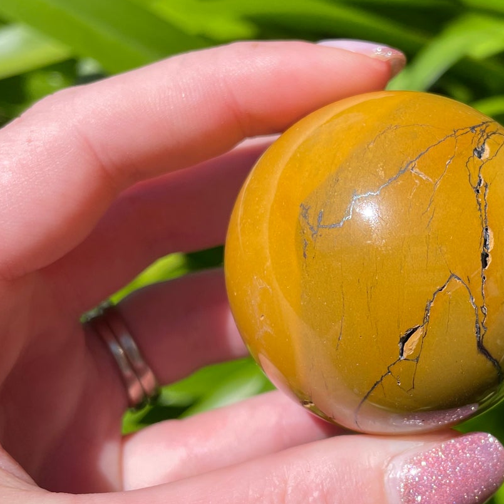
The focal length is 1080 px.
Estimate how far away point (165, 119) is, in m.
0.18
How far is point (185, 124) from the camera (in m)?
0.19
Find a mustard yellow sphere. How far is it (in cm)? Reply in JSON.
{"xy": [397, 263], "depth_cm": 13.6}
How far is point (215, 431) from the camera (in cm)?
19.2
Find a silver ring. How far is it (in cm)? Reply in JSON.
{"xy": [126, 356], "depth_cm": 20.8}
